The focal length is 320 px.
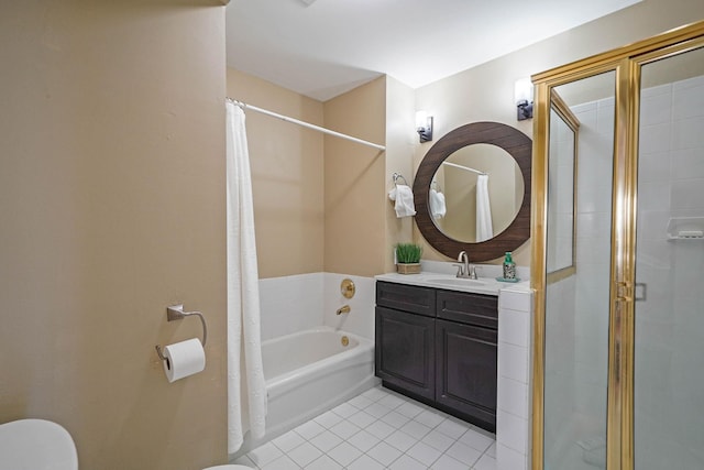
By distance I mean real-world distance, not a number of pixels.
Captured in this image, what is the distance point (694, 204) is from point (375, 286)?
1897mm

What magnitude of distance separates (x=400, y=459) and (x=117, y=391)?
1448 millimetres

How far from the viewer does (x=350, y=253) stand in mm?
2912

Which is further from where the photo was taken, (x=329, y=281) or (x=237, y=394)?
(x=329, y=281)

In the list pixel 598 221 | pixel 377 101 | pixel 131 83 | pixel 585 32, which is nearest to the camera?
pixel 131 83

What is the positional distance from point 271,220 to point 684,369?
2.72 m

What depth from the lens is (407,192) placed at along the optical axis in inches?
105

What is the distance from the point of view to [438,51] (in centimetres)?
228

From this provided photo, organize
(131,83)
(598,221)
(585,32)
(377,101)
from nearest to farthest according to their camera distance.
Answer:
(131,83), (598,221), (585,32), (377,101)

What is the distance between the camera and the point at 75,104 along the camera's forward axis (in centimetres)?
104

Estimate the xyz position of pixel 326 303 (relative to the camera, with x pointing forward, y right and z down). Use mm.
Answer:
(3109, -253, 667)

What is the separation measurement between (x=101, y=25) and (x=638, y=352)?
2558mm

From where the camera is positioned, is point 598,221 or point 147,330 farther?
point 598,221

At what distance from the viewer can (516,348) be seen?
1588mm

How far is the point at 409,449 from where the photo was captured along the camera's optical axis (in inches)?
72.7

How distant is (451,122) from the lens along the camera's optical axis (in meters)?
2.62

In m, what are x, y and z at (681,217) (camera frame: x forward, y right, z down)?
(1.56, 1.62, -0.09)

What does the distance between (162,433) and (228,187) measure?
110 cm

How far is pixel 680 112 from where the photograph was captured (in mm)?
1567

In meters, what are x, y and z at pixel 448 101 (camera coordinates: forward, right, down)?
(2.64, 0.80, -1.11)

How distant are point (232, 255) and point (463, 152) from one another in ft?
6.34

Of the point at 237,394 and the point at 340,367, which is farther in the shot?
the point at 340,367

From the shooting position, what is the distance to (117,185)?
1.12m
